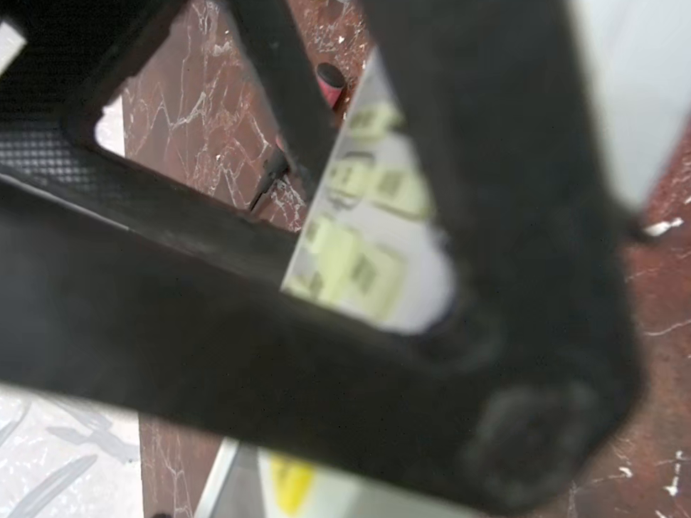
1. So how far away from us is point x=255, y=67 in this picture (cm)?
~8.7 cm
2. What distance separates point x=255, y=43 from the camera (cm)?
~8.6 cm
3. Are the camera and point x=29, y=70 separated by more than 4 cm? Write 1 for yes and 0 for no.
1
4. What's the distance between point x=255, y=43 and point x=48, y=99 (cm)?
~3.9 cm
